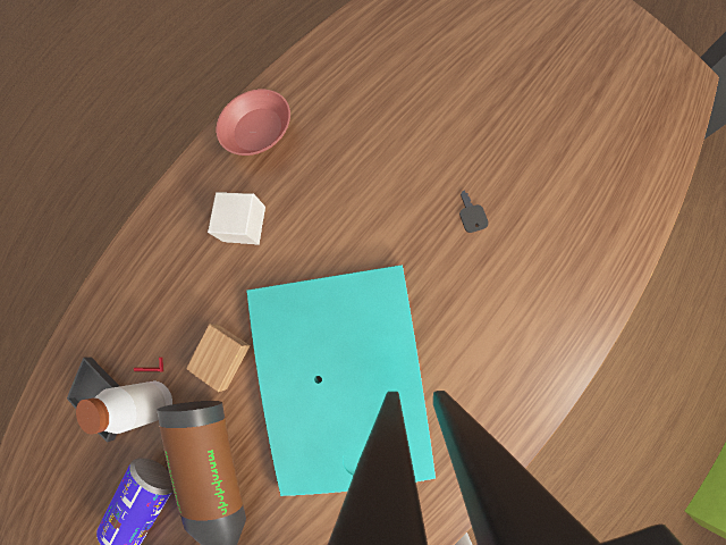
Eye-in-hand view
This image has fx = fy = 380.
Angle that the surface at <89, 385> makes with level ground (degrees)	0 deg
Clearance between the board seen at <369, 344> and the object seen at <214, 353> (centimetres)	0.8 cm
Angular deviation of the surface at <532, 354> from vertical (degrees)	90 deg
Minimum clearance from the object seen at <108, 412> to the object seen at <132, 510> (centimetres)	4.3 cm
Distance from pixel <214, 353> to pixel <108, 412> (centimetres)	11.7 cm
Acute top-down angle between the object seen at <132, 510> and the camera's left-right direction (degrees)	56 deg
